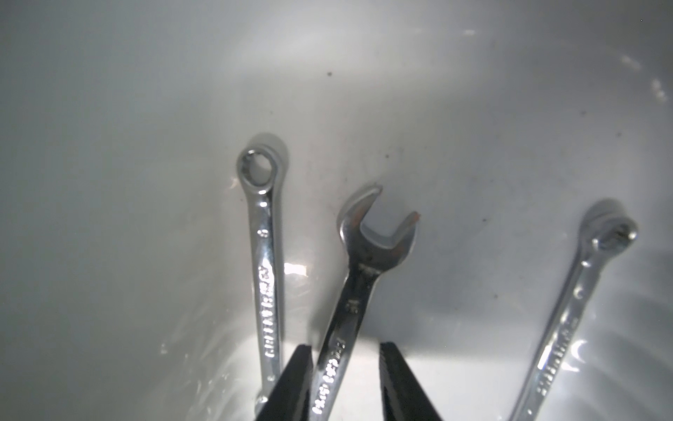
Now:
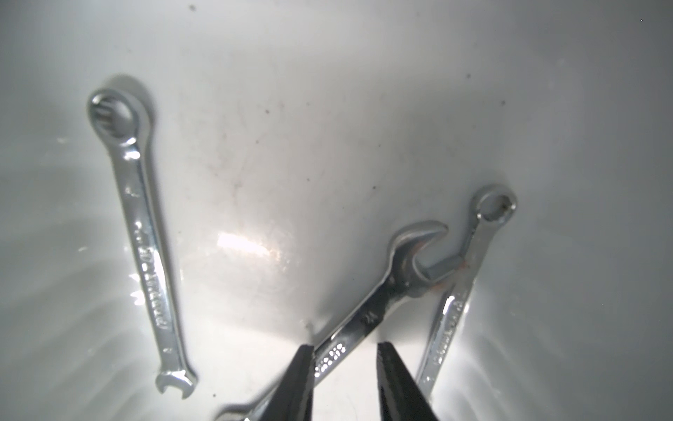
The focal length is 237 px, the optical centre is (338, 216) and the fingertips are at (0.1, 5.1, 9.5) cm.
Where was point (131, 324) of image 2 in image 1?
[243, 352]
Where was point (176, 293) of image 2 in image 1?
[283, 323]
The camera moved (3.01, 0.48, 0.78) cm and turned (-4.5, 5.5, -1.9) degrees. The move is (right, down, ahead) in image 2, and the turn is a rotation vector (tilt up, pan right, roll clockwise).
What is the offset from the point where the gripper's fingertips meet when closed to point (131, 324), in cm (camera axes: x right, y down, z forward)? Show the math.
Same point in image 1: (243, 352)
Lens distortion: small
Corrected for the turn = (243, 352) rotated by (4.5, -5.5, 1.9) degrees = (216, 330)
Shift in x = 216 - 131 = 85 px
Pixels from centre = 216 - 338 = -122 px
Depth = (focal length × move right - pixels from centre × move ahead) / shift = (237 × 3.01 - (-122) × 0.78) / 85 = (713.37 - (-95.16)) / 85 = 808.53 / 85 = 9.5 cm
Right of the camera ≈ -8.4 cm
Down from the camera ≈ 4.0 cm
From the fingertips = (right, down, depth) - fingertips = (-8.4, 4.0, 9.5) - (0.1, 5.1, 9.5) = (-8.5, -1.1, 0.0) cm
Would closing now pinch that exact spot? no
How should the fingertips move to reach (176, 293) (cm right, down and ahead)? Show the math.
Same point in image 1: (283, 323)
Lens distortion: small
Corrected for the turn = (283, 323) rotated by (4.5, -5.5, 1.9) degrees = (257, 302)
Shift in x = 257 - 176 = 81 px
Pixels from centre = 257 - 338 = -81 px
Depth = (focal length × move right - pixels from centre × move ahead) / shift = (237 × 3.01 - (-81) × 0.78) / 81 = (713.37 - (-63.18)) / 81 = 776.55 / 81 = 9.6 cm
Right of the camera ≈ -6.6 cm
Down from the camera ≈ 2.9 cm
From the fingertips = (right, down, depth) - fingertips = (-6.6, 2.9, 9.6) - (0.1, 5.1, 9.5) = (-6.7, -2.2, 0.1) cm
Would closing now pinch that exact spot? no
